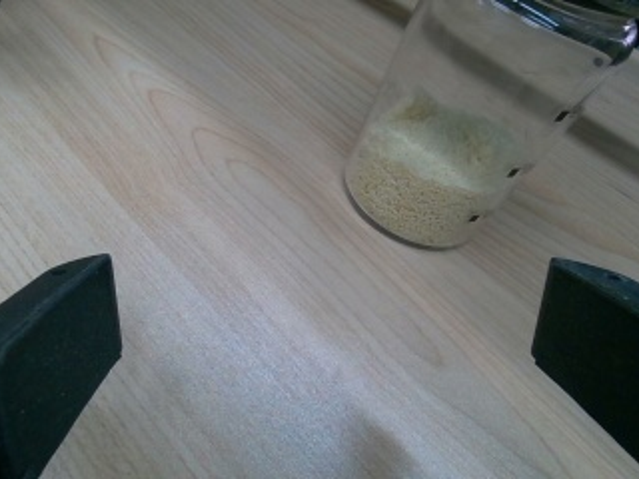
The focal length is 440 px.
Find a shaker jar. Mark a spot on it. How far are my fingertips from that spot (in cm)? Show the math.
Where the fingertips would meet: at (321, 264), depth ≈ 11.2 cm
Shaker jar: at (500, 64), depth ≈ 11.5 cm
Forward = object depth − fingertip depth = 11.5 − 11.2 = 0.3 cm
Right of the fingertips ≈ 4.8 cm
Down from the fingertips ≈ -5.3 cm
Straight-line distance = √(forward² + right² + down²) = √(0.3² + 4.8² + (-5.3)²) = 7.2 cm
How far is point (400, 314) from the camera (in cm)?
14.1
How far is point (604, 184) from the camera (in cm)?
23.0
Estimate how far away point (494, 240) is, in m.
0.18
